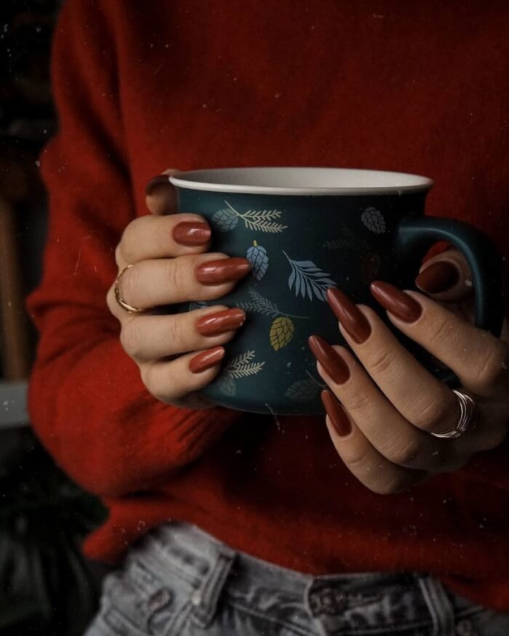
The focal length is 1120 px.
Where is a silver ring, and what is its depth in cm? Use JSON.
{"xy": [463, 417], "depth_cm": 43.0}
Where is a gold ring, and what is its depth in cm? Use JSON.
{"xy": [122, 300], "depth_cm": 44.2}
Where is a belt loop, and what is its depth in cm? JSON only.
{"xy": [211, 588], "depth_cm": 51.9}
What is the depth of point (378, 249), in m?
0.37
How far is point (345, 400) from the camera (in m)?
0.41
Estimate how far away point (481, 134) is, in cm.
52.8
